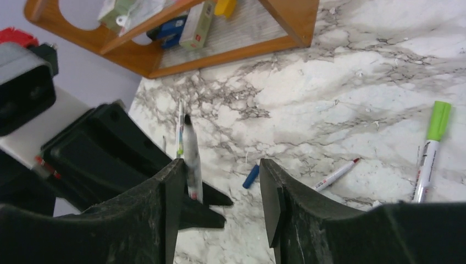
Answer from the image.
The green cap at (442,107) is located 23cm from the end effector's fingertips.
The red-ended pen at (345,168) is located 19cm from the end effector's fingertips.
